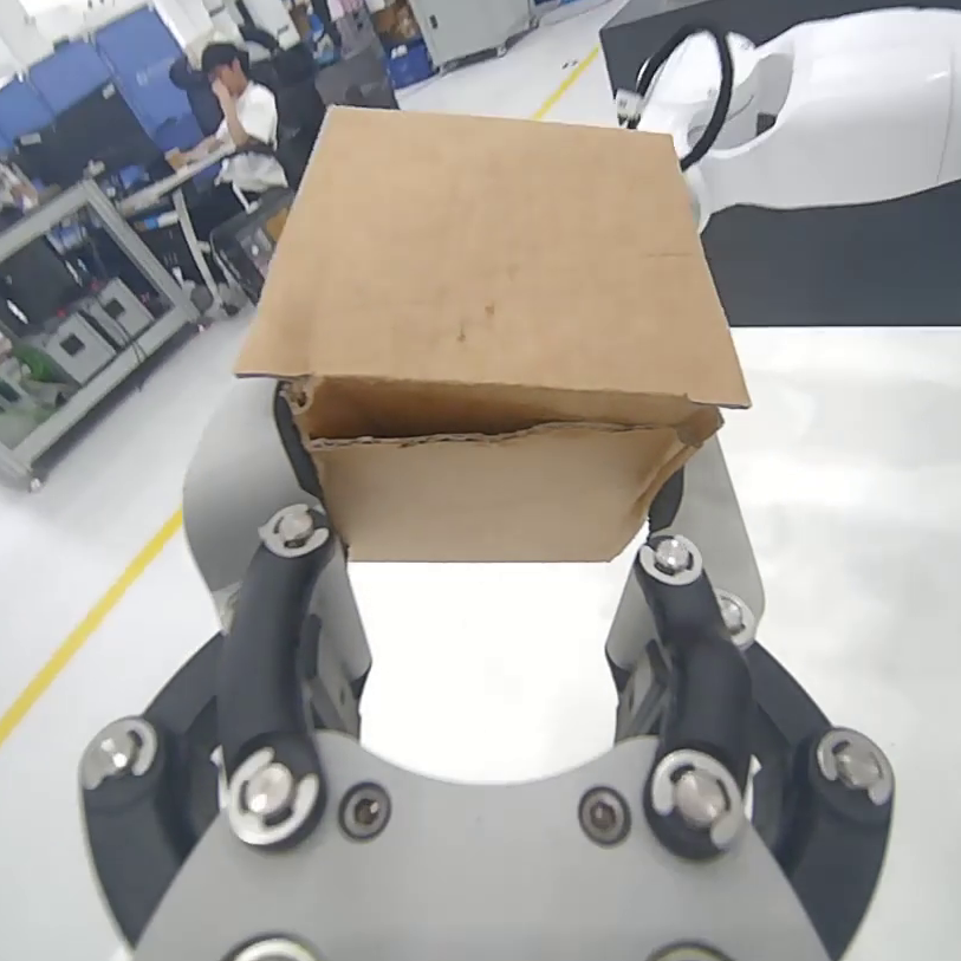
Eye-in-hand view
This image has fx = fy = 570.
What's the range from the camera to the carton seen at x=489, y=318?
10 cm

I'd like to know the width of the carton seen at x=489, y=318.
8 cm

